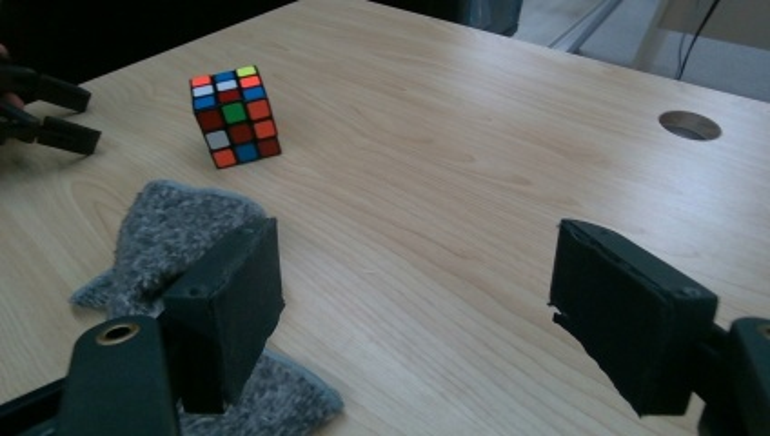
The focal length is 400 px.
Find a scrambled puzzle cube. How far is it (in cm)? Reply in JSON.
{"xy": [231, 104], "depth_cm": 29.7}
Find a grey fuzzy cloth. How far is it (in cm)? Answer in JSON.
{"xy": [180, 217], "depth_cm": 21.4}
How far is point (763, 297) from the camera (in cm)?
23.5
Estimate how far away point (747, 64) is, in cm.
120.9
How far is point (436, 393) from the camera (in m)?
0.201
